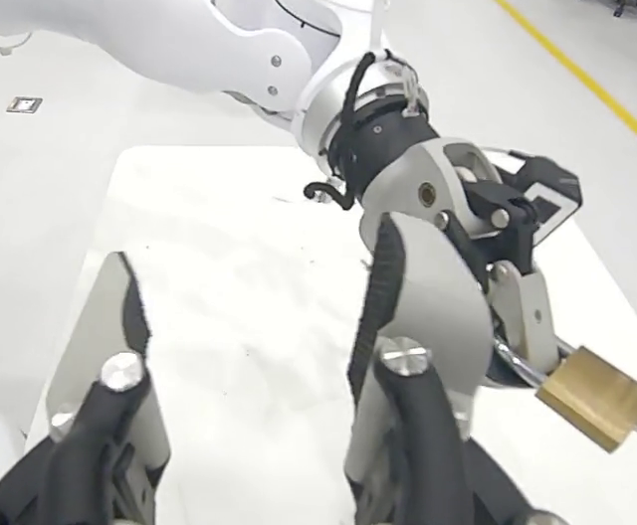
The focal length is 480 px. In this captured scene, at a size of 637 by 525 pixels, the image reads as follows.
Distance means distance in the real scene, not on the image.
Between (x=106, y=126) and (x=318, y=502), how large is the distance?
1.929 m

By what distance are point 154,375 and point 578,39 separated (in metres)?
3.839

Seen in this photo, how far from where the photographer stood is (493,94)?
8.454 feet

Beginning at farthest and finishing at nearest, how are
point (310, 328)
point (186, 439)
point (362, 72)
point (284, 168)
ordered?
point (284, 168), point (310, 328), point (186, 439), point (362, 72)

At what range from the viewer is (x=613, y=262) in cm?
175.7

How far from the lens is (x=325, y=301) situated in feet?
1.652

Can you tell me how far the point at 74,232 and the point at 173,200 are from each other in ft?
3.486

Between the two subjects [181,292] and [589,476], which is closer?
[589,476]

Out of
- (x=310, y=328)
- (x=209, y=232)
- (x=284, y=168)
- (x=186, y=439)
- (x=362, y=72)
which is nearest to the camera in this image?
(x=362, y=72)

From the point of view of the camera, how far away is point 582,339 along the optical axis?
0.515 m

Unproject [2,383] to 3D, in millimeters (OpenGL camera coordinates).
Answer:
(-792, -313, -1094)

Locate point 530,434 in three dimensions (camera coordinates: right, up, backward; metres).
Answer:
(0.180, -0.145, -0.430)

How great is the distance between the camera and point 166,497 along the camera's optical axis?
1.136ft

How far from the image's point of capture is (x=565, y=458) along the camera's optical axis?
0.419m

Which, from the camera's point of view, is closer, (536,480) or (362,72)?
(362,72)

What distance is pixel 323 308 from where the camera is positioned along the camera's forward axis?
49.8 cm

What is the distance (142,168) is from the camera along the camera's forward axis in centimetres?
63.1

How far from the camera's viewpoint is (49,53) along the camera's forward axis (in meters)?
2.321

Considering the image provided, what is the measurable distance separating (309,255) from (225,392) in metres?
0.196

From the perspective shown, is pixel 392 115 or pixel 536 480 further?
pixel 536 480

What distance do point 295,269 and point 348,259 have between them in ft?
0.211

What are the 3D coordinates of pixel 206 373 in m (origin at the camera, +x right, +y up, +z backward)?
(-0.097, -0.101, -0.425)

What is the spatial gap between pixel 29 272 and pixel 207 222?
3.489ft
